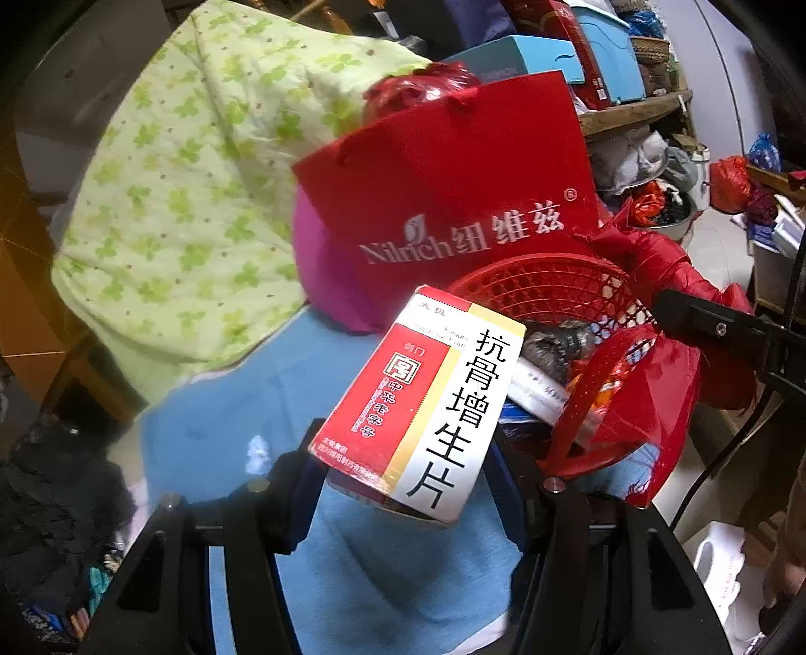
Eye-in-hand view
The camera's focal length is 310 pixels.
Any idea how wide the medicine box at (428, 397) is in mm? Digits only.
46
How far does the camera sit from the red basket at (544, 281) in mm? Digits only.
313
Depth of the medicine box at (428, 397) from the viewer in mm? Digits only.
95
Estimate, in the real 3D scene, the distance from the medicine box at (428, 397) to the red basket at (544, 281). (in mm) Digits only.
279
